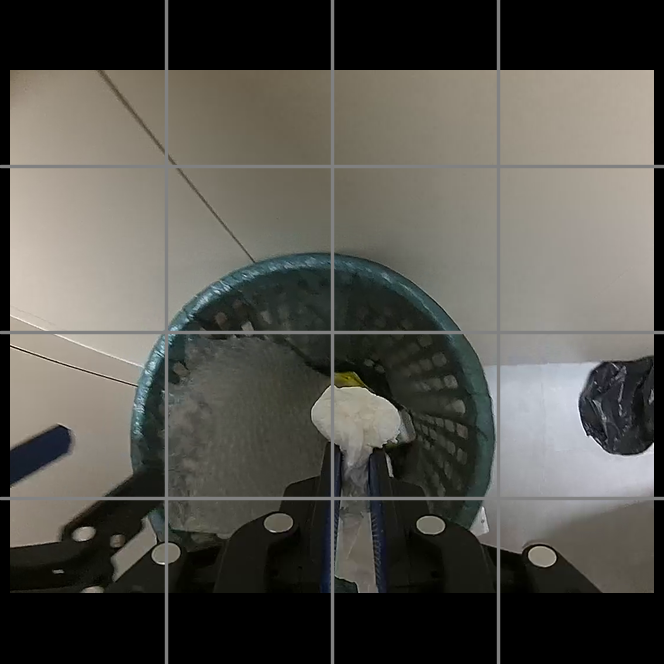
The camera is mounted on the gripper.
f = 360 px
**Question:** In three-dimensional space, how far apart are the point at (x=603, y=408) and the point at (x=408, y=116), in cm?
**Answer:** 71.9

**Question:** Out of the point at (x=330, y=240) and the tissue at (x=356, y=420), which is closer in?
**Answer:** tissue at (x=356, y=420)

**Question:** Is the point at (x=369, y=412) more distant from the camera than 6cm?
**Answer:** Yes.

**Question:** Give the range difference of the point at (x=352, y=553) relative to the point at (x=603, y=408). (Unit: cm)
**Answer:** -45.0

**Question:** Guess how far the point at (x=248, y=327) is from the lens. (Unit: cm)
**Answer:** 33.1

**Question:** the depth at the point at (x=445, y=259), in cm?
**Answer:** 27.8

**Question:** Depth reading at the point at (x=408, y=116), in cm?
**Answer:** 14.8

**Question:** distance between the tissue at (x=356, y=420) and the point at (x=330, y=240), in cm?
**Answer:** 17.7

